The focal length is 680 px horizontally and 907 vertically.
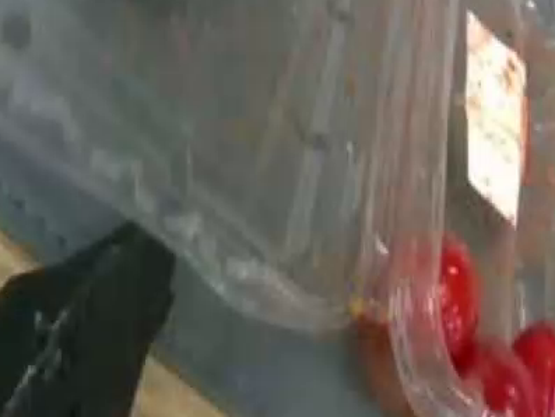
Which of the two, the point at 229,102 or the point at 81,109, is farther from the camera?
the point at 229,102

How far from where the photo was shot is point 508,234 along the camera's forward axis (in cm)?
20.4

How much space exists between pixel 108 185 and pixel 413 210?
0.06 meters

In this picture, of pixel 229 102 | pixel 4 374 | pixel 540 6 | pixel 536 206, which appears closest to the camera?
pixel 4 374

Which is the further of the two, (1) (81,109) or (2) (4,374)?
(1) (81,109)

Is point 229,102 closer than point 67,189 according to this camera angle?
No

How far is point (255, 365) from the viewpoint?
0.14 metres

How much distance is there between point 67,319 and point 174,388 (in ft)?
0.11

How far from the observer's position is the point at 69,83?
122mm

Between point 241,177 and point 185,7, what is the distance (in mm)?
28

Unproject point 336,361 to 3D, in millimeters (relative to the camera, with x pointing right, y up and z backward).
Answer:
(13, -26, -151)

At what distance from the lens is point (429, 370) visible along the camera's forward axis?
0.418 feet

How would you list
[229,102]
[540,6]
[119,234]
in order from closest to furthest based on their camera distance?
[119,234], [229,102], [540,6]

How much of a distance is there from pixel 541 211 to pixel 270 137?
0.11 metres

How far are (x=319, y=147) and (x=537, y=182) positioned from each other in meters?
0.10

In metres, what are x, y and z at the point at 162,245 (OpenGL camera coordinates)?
(-0.019, -0.005, -0.121)

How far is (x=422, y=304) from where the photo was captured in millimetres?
128

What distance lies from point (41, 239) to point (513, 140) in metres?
0.16

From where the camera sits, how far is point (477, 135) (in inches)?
8.21

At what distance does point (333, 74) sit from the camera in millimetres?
173

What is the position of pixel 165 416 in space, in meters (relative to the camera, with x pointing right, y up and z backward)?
(-0.019, -0.027, -0.119)

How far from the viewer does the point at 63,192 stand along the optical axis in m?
0.12

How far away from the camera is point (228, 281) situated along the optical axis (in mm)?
132
